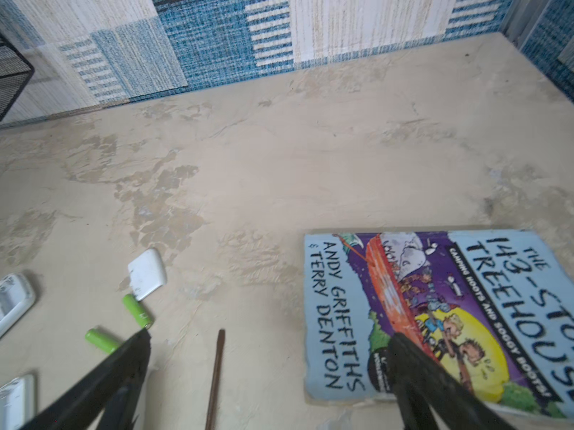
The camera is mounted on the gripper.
Tell me the distance from the viewpoint to the surface at 487,48. (Unit: inches) Round it.
Answer: 15 inches
Relative to the camera, is the surface at 250,217 nearer than the paperback at pixel 338,297? Answer yes or no.
Answer: No
The surface at 426,141 is it farther from camera than the surface at 114,290? Answer yes or no.
Answer: Yes
Give me the range from the camera to the surface at 272,85. (Unit: inches) Round it.
Answer: 16 inches
Estimate depth: the surface at 149,114. (Unit: inches) Round it.
Answer: 16 inches
